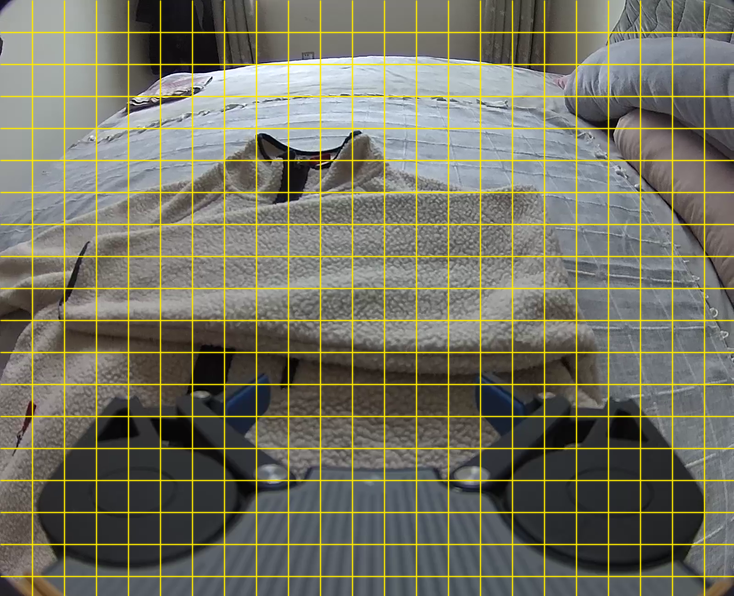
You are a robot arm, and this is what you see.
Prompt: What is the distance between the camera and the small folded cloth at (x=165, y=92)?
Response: 91.5 cm.

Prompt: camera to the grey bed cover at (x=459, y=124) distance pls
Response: 55.7 cm.

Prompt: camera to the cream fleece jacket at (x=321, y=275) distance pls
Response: 25.6 cm.

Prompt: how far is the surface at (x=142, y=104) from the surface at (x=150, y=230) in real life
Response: 100.3 cm.

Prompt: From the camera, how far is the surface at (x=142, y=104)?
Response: 85.9 cm.

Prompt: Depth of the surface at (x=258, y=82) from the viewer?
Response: 89.4 cm.

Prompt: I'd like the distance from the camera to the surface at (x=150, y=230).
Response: 30.7 cm.

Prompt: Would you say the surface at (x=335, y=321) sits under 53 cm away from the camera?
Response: Yep.

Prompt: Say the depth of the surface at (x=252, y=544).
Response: 3.9 cm.

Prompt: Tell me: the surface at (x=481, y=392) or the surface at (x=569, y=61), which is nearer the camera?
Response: The surface at (x=481, y=392).

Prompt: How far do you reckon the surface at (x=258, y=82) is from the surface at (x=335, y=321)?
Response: 103.5 cm.

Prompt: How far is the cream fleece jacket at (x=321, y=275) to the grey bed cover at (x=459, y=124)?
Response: 47.1 cm.

